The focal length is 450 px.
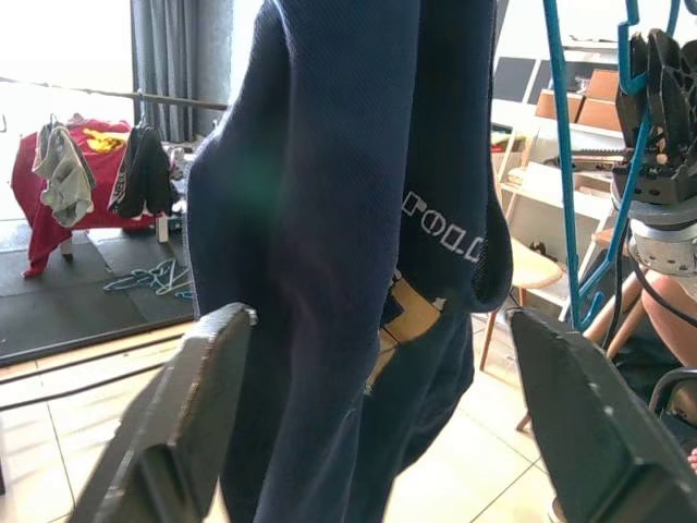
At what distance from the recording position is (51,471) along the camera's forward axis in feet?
3.376

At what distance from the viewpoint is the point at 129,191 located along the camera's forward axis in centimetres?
102.7

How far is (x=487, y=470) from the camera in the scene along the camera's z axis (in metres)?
1.232

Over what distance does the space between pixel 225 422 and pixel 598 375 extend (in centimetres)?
6.8

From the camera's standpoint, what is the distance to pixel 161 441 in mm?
64

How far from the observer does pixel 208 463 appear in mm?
75

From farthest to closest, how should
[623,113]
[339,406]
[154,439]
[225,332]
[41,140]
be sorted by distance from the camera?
[41,140] → [623,113] → [339,406] → [225,332] → [154,439]

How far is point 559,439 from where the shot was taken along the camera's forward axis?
0.085 m

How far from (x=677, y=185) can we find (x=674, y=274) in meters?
0.098

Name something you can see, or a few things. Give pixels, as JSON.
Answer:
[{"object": "garment", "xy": [328, 218]}]

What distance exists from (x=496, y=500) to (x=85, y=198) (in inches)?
48.90

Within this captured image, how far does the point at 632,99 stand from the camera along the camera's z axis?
0.918ft

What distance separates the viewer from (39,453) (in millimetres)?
1061

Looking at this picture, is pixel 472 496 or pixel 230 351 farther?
pixel 472 496

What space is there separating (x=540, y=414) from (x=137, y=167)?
1119mm

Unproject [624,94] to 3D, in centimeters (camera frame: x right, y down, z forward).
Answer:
(17.3, -10.5, 27.9)

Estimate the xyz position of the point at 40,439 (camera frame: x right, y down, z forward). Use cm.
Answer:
(-77.6, 45.0, 109.3)

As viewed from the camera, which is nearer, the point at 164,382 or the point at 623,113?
the point at 164,382
